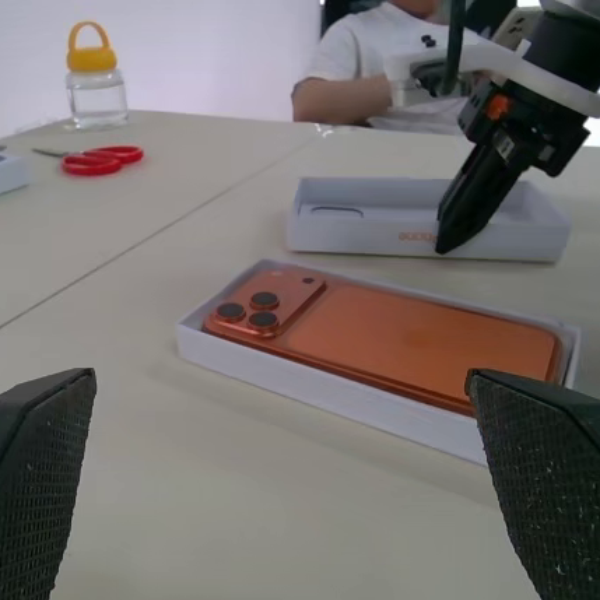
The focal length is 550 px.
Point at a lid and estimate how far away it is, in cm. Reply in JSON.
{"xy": [88, 59], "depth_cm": 69.1}
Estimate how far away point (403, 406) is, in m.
0.22
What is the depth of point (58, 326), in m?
0.31
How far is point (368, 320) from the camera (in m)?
0.27
